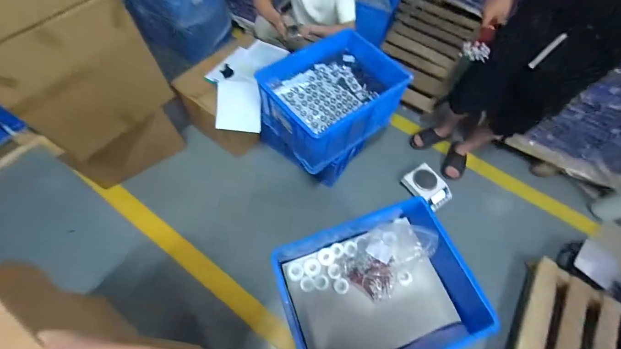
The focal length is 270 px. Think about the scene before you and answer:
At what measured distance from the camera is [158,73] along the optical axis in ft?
4.376

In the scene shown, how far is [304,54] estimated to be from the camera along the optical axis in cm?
125.6

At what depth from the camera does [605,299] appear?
1219mm

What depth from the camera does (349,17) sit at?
1.432 m

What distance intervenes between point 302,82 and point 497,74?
980mm

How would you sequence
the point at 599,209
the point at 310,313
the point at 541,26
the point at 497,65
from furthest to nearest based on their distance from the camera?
the point at 599,209, the point at 497,65, the point at 541,26, the point at 310,313

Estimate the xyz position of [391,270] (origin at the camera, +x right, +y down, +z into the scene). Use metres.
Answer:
(0.284, 0.336, 0.930)

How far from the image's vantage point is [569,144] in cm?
145.0

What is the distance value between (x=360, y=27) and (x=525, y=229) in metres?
1.589

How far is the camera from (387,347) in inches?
34.37

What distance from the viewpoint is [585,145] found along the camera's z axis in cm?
141.1

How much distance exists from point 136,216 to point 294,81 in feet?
4.425

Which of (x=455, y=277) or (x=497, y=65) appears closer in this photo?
(x=455, y=277)

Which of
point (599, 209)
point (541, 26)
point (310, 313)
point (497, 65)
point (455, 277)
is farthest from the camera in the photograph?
point (599, 209)

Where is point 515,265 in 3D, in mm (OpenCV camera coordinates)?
(1055, 470, 1372)

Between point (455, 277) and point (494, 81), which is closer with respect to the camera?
point (455, 277)

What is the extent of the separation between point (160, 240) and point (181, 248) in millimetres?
159

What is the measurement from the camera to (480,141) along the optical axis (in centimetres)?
157.3

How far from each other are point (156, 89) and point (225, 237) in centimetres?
118.0

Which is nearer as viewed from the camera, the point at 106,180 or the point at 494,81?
the point at 494,81

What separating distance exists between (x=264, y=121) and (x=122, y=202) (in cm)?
104.1

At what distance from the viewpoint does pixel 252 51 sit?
152.2cm

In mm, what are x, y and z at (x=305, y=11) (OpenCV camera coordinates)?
(-28, -956, 1565)
